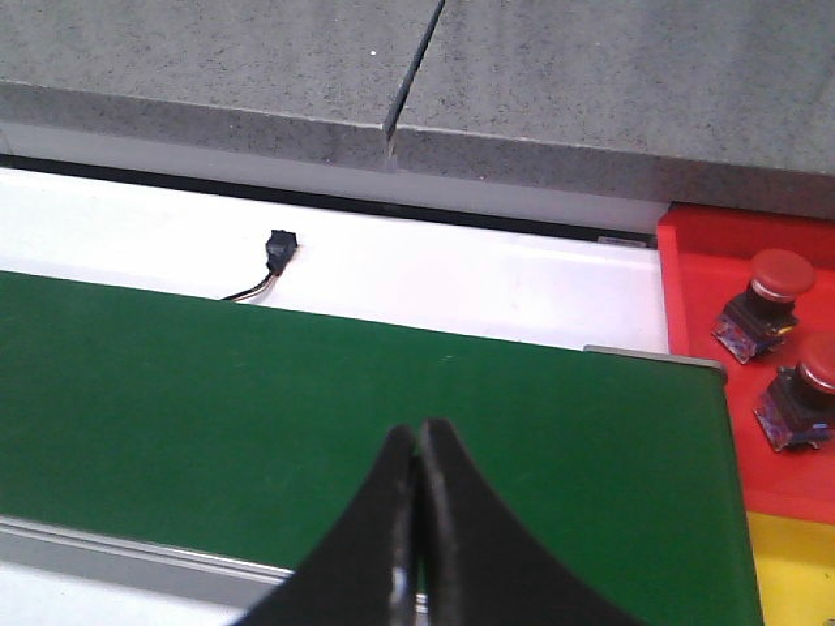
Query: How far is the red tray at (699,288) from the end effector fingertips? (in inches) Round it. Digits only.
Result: 17
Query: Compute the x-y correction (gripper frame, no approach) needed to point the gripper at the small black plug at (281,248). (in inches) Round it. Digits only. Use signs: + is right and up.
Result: [-4, -3]
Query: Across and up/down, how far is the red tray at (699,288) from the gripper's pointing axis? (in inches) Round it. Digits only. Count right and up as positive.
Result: [8, -4]
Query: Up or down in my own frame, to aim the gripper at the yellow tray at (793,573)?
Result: down
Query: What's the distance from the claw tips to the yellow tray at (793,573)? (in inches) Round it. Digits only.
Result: 13
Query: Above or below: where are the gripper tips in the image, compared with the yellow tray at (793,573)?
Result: above
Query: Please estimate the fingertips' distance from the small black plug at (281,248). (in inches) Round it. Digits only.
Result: 17
